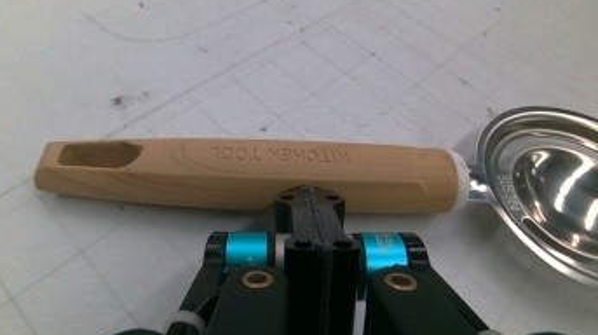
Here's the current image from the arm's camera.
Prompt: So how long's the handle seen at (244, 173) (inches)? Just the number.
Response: 4.9

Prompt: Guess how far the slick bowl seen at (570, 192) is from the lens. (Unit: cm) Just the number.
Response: 13.3

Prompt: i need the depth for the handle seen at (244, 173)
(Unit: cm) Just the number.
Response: 10.7

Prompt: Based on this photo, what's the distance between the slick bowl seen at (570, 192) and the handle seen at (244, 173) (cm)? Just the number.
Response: 11.7

